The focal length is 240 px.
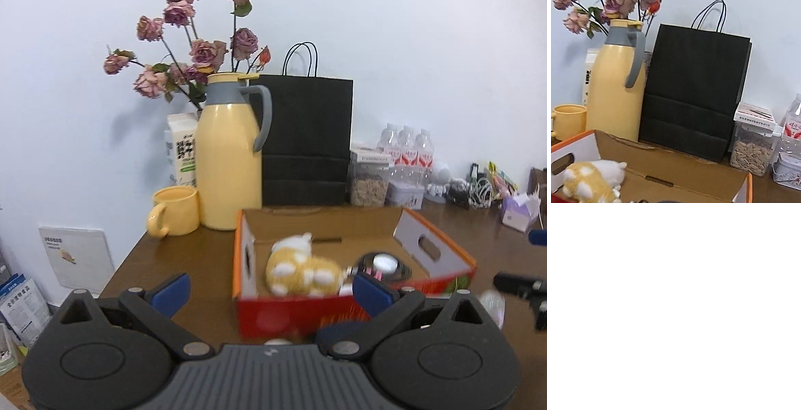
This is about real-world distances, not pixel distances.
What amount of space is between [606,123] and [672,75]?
215mm

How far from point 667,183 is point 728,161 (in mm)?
224

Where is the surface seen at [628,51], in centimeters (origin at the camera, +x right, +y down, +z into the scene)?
(-10.7, -11.8, 54.7)

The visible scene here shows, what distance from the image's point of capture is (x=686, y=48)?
0.63 m

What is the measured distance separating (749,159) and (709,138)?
114 mm

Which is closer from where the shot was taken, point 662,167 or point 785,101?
point 662,167

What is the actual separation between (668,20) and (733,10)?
201mm

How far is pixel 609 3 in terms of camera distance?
569mm

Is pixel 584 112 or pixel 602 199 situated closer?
pixel 602 199

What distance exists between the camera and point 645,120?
684 millimetres

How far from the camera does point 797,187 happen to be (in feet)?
1.72

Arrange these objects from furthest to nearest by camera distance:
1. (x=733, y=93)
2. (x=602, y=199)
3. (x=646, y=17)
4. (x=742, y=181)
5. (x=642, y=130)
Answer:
1. (x=642, y=130)
2. (x=733, y=93)
3. (x=646, y=17)
4. (x=742, y=181)
5. (x=602, y=199)

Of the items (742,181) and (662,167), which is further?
(662,167)

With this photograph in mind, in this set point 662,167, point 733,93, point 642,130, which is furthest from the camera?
point 642,130

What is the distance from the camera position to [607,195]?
31.8cm

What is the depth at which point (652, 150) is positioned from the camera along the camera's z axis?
1.502 ft

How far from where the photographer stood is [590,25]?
0.65m

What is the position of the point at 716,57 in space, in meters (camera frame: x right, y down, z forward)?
(0.099, -0.112, 0.600)

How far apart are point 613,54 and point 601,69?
45 mm

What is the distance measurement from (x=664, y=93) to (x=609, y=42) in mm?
204

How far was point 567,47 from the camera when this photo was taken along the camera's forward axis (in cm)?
90.9

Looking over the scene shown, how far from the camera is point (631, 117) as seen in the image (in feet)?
1.90

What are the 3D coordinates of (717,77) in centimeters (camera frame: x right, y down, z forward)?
(10.0, -6.0, 60.1)
